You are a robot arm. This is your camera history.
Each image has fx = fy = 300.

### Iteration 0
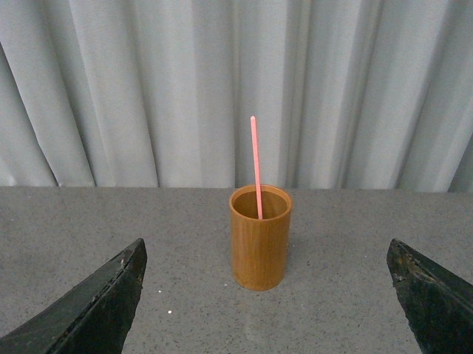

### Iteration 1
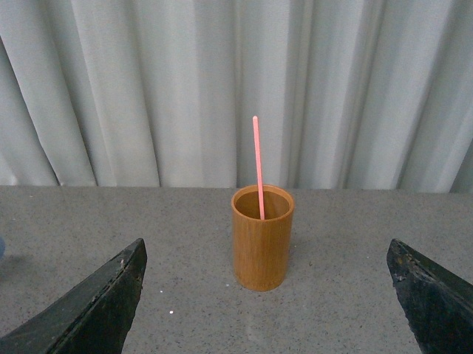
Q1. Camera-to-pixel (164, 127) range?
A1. approx. 60.7 cm

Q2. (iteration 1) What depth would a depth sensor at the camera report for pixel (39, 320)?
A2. approx. 6.4 cm

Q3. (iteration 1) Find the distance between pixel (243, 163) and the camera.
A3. approx. 66.4 cm

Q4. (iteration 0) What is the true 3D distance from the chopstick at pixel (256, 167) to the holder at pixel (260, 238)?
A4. approx. 10.1 cm

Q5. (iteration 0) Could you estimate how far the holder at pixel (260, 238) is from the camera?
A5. approx. 36.3 cm

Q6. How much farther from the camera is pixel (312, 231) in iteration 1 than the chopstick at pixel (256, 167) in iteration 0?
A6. 11.4 cm

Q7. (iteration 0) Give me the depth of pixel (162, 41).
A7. approx. 52.0 cm

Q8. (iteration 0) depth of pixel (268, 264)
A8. approx. 39.1 cm

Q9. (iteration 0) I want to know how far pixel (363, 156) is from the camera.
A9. approx. 66.2 cm

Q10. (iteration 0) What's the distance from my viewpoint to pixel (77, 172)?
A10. approx. 64.1 cm

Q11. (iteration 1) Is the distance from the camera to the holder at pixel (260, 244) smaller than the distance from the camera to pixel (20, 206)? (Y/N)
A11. Y

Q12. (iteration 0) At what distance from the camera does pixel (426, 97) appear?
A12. approx. 59.0 cm

